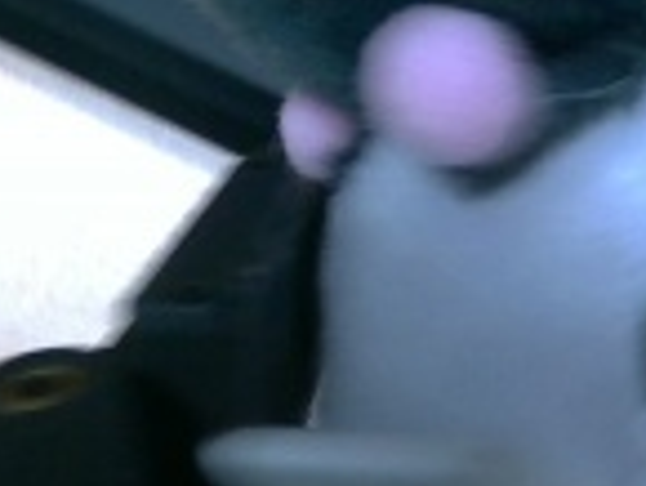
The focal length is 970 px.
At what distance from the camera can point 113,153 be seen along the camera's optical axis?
241 mm

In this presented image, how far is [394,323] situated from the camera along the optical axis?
7.8 cm

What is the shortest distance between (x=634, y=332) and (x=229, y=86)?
0.17m

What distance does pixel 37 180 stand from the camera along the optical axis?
0.812 feet

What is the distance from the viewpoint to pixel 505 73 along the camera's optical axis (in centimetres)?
6.6

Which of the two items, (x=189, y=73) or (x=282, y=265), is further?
(x=189, y=73)

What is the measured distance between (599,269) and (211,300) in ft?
0.10

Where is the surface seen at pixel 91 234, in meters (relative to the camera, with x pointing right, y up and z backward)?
(-0.053, 0.003, -0.246)

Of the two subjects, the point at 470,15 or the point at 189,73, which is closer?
the point at 470,15

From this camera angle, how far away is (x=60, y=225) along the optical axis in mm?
248

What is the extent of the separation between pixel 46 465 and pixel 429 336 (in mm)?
28

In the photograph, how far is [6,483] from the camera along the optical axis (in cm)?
6.7

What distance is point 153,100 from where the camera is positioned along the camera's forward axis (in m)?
0.23

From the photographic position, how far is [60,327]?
0.829ft

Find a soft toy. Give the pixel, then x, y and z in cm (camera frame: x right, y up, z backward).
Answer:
(599,309), at (2.0, -0.5, -6.8)

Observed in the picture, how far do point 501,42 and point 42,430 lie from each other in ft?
0.13

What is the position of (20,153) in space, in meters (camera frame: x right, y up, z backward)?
(-0.070, 0.022, -0.248)
